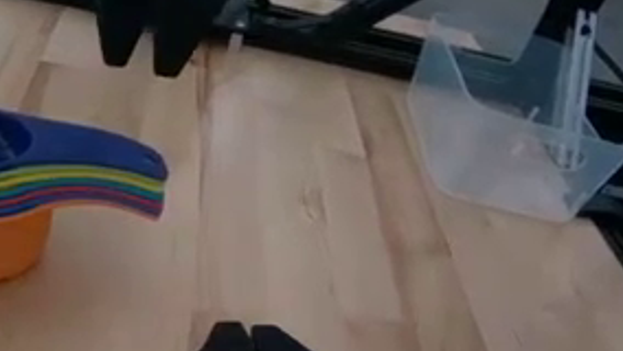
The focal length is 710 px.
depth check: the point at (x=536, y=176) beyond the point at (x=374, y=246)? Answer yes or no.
yes
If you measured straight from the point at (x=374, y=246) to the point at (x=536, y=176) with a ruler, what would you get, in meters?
From the point at (x=374, y=246) to the point at (x=536, y=176) it is 0.162 m.
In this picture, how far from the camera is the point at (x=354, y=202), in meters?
Looking through the camera, the point at (x=354, y=202) is about 0.544 m away.
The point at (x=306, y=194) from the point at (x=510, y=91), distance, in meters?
The point at (x=306, y=194) and the point at (x=510, y=91) sit about 0.319 m from each other.
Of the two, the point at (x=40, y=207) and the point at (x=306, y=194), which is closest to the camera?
Between the point at (x=40, y=207) and the point at (x=306, y=194), the one more in the foreground is the point at (x=40, y=207).
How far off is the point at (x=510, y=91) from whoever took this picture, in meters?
The depth of the point at (x=510, y=91) is 0.762 m.
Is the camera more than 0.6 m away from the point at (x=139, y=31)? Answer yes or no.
no
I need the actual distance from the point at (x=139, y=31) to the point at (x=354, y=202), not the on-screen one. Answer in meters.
The point at (x=354, y=202) lies at a distance from the point at (x=139, y=31) of about 0.257 m.
